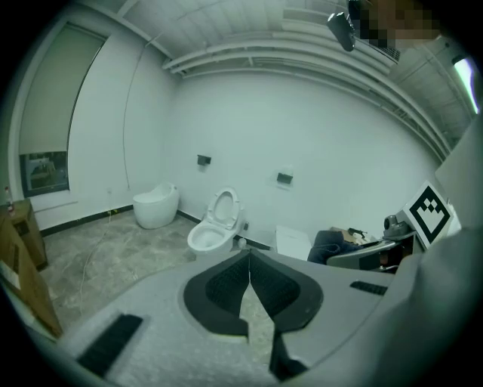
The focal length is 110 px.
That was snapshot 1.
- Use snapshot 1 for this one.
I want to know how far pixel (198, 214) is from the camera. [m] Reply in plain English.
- Its depth is about 1.78 m.
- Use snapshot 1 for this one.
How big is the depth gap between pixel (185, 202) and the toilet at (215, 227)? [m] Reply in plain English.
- Pixel (185, 202) is farther by 0.62 m.
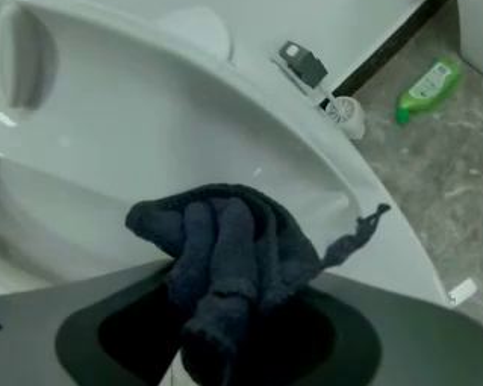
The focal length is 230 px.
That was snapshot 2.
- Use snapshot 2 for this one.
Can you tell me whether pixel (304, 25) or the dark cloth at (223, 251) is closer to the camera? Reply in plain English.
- The dark cloth at (223, 251), I think.
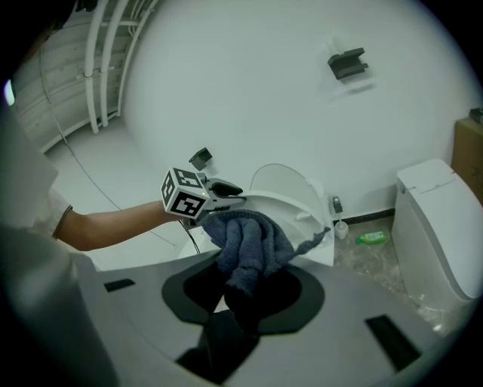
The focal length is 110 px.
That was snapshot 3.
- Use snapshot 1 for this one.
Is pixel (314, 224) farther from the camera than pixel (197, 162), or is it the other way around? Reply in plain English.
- Pixel (197, 162) is more distant.
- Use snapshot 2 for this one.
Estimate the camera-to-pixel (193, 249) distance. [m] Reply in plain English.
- It's roughly 0.10 m from the lens.
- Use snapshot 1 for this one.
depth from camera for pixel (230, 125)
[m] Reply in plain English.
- 1.43 m from the camera.
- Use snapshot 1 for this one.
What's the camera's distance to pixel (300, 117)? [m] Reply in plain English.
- Approximately 1.19 m.
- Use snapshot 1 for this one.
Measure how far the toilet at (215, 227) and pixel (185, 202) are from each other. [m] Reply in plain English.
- Roughly 0.96 m.
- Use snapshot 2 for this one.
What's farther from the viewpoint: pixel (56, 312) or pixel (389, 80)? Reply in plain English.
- Pixel (389, 80) is farther.
